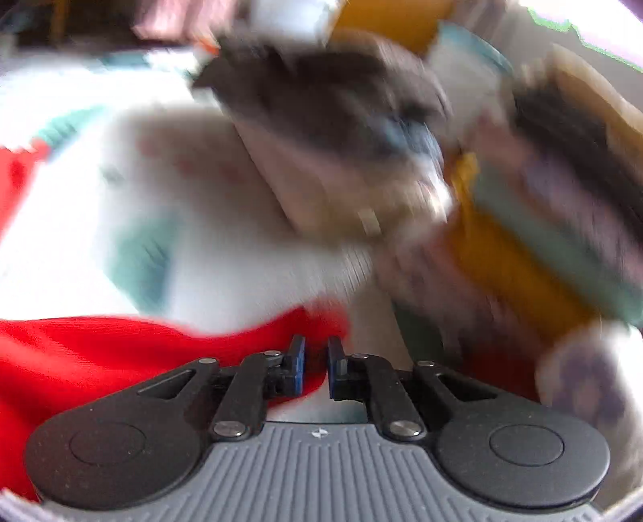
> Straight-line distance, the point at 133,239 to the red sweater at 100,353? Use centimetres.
9.6
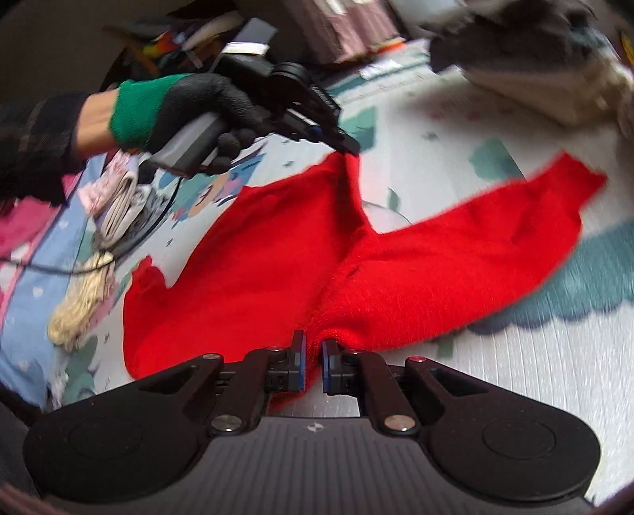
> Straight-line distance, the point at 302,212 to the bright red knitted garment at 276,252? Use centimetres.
6.6
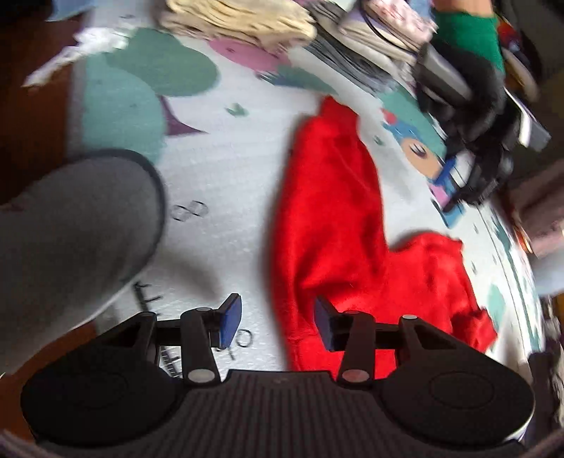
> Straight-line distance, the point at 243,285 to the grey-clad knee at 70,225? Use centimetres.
12.4
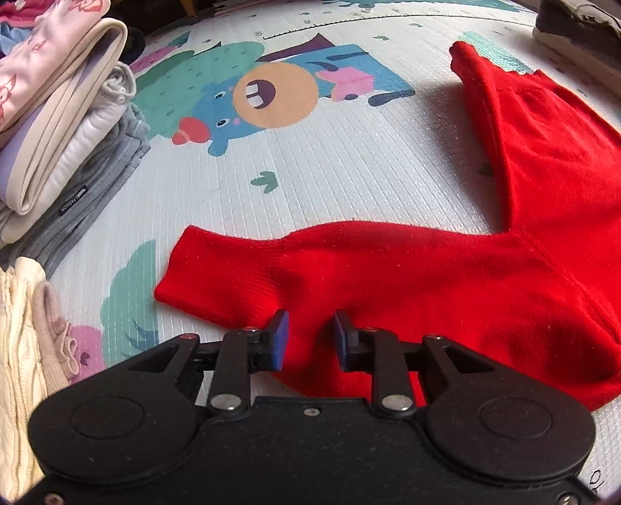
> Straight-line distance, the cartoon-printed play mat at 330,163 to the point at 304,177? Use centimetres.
2.5
